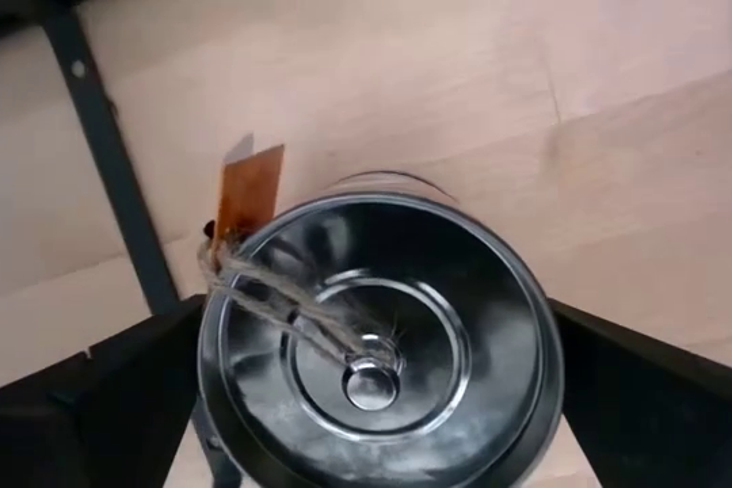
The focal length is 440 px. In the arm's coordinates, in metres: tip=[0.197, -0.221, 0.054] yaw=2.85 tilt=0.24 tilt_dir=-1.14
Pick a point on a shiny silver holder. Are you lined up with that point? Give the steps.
Shiny silver holder: pixel (370, 361)
Going straight down, the gripper lands at: (378, 318)
Offset right in the image ~ 0.000 m
Offset up in the image ~ -0.001 m
Image right, in the arm's axes = (cos(yaw), sin(yaw)) = (cos(2.85), sin(2.85)) = (-0.958, 0.287)
Image up, in the arm's axes = (-sin(yaw), cos(yaw)) = (-0.287, -0.958)
Move = offset right * image right + offset up * image up = 0.000 * (-0.958, 0.287) + (-0.001) * (-0.287, -0.958) = (0.000, 0.001) m
Target = tip + move = (0.197, -0.221) + (0.000, 0.001) = (0.197, -0.220) m
Distance to move = sqrt(0.000**2 + 0.001**2) = 0.001 m
Lined up (within 0.02 m)? 0.001 < 0.02, so yes
